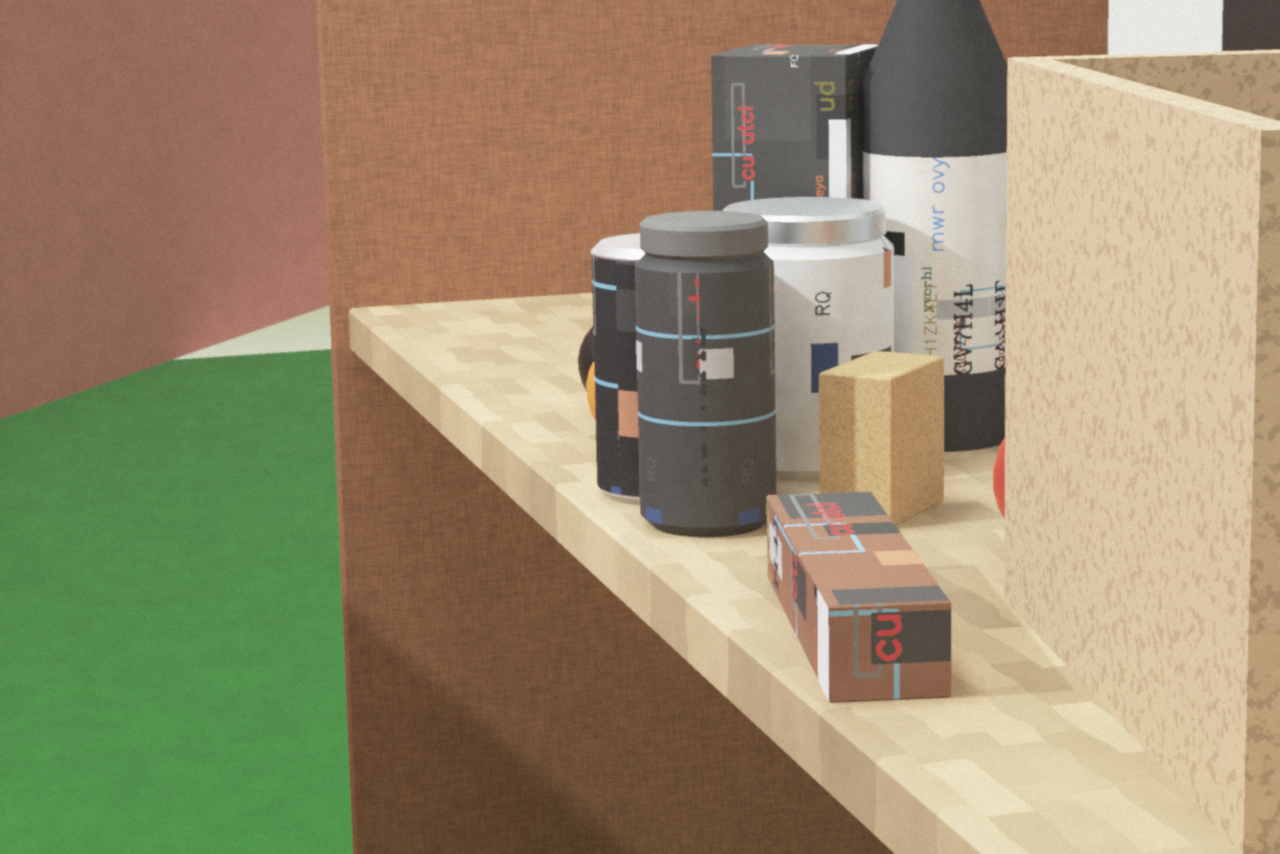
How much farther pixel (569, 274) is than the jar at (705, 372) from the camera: 0.72 metres.
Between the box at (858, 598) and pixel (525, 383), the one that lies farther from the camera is pixel (525, 383).
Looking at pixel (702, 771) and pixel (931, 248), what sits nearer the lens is pixel (931, 248).
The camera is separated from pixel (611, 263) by 1.29 metres.
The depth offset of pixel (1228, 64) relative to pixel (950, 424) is -0.32 metres.
